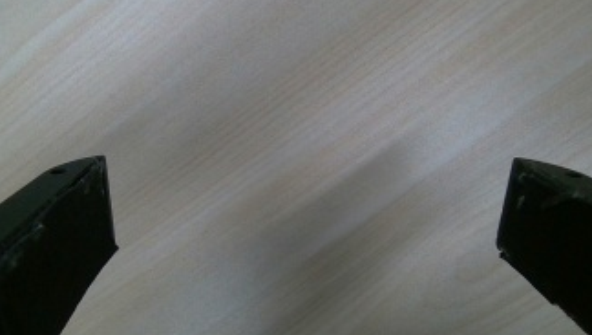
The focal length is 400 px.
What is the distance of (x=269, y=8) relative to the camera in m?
0.14

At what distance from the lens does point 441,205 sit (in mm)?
141

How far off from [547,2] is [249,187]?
11.9 centimetres

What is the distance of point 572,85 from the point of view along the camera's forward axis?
0.14 metres

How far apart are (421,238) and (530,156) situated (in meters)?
0.05

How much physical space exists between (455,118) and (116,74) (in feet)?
0.40

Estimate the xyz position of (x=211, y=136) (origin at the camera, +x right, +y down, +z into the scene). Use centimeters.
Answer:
(-3.1, -1.1, 14.0)

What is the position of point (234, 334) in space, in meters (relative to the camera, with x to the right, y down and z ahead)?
(-0.023, 0.060, 0.145)

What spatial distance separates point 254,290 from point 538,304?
0.10 m

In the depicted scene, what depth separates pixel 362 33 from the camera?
0.14 metres

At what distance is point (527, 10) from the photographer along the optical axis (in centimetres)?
13.6

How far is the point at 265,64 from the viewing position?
13.8cm

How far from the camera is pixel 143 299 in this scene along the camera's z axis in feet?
0.47

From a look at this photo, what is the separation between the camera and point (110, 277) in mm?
144

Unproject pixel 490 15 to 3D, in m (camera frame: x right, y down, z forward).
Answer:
(0.066, -0.051, 0.136)

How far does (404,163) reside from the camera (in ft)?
0.46

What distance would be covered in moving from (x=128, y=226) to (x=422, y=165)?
10.7cm
